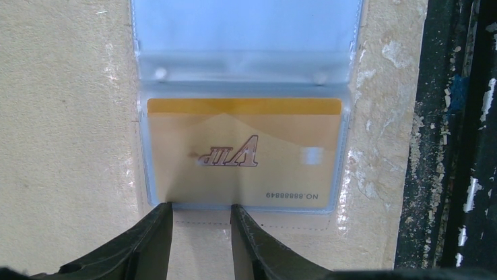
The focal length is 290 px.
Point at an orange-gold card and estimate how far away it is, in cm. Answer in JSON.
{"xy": [244, 150], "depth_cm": 13.5}
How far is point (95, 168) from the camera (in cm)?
15.6
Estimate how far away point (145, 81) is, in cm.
14.0
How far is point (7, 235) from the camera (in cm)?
17.4
